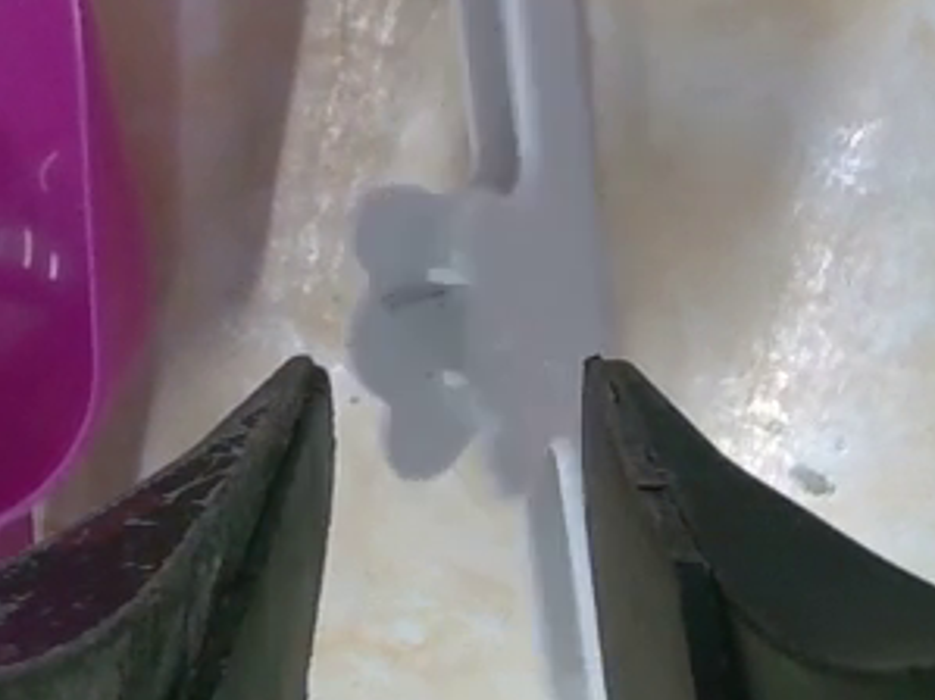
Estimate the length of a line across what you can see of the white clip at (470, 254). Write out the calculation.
Actual size ≈ 4.1 cm
Edges: (358, 254), (601, 254)
Size in the image = 601 - 358 = 243 px
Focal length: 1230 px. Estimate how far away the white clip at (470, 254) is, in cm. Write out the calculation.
Depth = focal length · actual size / size in the image = 1230 · 4.1 / 243 = 20.8 cm
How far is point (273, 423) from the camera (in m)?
0.117
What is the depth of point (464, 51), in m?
0.197
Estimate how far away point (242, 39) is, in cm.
20.4
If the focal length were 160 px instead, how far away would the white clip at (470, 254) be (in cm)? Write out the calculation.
Depth = focal length · actual size / size in the image = 160 · 4.1 / 243 = 2.7 cm
